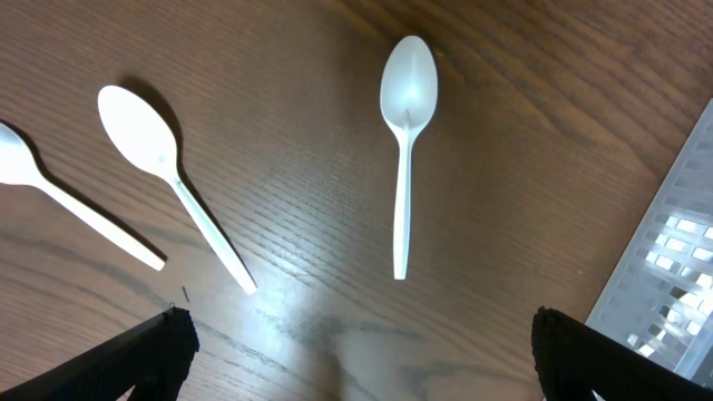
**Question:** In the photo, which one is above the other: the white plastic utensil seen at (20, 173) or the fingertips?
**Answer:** The white plastic utensil seen at (20, 173).

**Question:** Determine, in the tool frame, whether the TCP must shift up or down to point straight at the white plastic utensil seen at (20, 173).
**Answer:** Down.

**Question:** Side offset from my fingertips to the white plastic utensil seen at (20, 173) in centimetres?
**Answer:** 24 cm left.

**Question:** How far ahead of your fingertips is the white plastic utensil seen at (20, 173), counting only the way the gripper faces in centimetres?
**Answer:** 16 cm.

